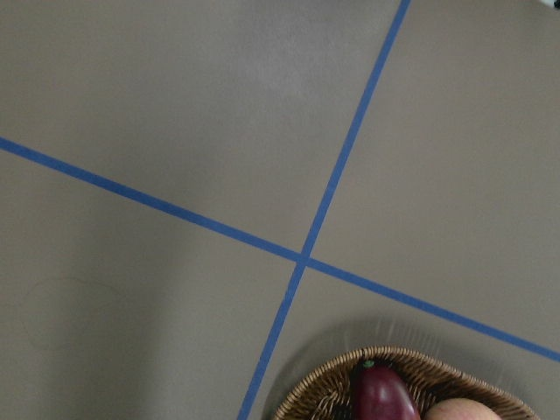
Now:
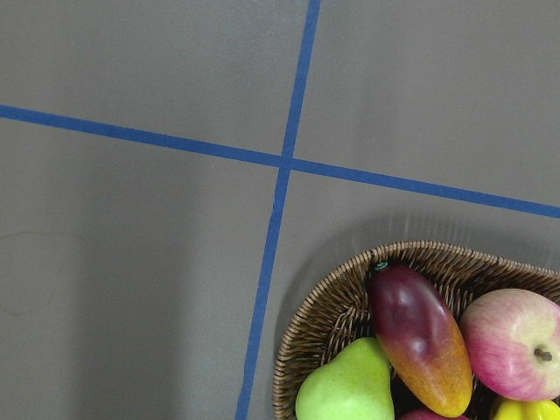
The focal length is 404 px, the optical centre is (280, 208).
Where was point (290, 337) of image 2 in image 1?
[284, 412]
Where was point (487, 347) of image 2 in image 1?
out of view
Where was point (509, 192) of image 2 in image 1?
[476, 316]
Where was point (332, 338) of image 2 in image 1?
[314, 416]
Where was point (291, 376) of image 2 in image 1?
out of view
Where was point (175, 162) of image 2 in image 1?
[213, 241]
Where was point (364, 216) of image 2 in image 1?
[358, 315]
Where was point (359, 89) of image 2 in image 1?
[372, 211]
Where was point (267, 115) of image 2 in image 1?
[296, 217]
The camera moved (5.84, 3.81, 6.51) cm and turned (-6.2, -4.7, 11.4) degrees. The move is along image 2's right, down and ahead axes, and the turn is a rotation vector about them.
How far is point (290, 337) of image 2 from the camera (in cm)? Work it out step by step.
Match in image 1: (284, 412)
Lens distortion: small
Corrected for the turn = (284, 412) rotated by (6.2, 4.7, -11.4) degrees = (351, 354)
Shift in x = 351 − 290 = 61 px
Pixels from centre = 351 − 280 = 71 px
Depth = (focal length × move right − pixels from centre × move ahead) / shift = (404 × 5.84 − 71 × 6.51) / 61 = (2359.36 − 462.21) / 61 = 1897.15 / 61 = 31.1 cm
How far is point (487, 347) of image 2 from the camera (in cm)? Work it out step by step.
Match in image 1: out of view, so can't triangulate
Estimated depth ≈ 29.6 cm
